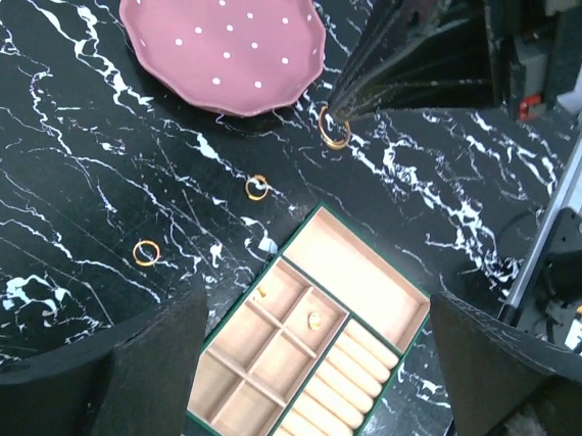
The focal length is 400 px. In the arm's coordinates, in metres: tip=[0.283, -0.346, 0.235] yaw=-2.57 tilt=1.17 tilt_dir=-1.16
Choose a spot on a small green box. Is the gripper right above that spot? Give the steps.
Small green box: at (303, 357)
Where the gripper would land: (236, 334)
Offset right in the image ≈ 0.061 m
Offset up in the image ≈ -0.018 m
Image right, in the arm's axes = (cos(yaw), sin(yaw)) = (cos(-2.57), sin(-2.57)) = (-0.841, -0.541)
Image up, in the arm's axes = (-sin(yaw), cos(yaw)) = (0.541, -0.841)
Move = offset right · image right + offset up · image up = 0.061 · (-0.841, -0.541) + (-0.018) · (0.541, -0.841) = (-0.061, -0.018) m
Target = tip + move = (0.283, -0.346) + (-0.061, -0.018) = (0.222, -0.364) m
Length of the move = √((-0.061)² + (-0.018)²) = 0.064 m
Lined up (within 0.02 m)? 0.064 ≥ 0.02, so no
